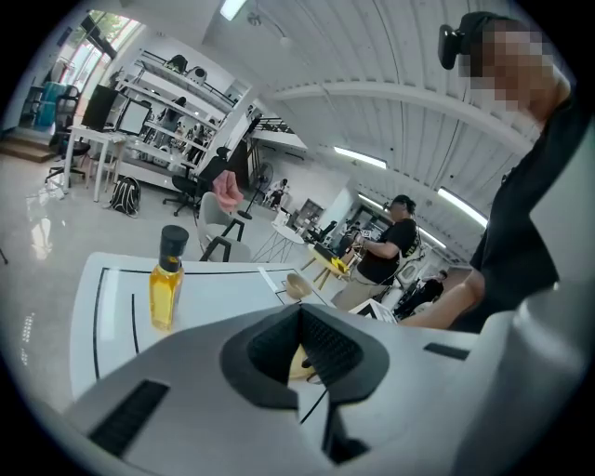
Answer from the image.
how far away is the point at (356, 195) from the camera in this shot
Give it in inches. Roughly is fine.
178 in.
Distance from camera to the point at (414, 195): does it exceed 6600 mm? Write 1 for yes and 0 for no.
0
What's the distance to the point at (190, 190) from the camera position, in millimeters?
Estimated at 1731 mm.
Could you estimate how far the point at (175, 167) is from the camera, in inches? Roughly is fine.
Estimated at 83 in.
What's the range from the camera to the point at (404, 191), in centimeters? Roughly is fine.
About 306 cm from the camera.
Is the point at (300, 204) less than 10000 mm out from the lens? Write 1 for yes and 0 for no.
1
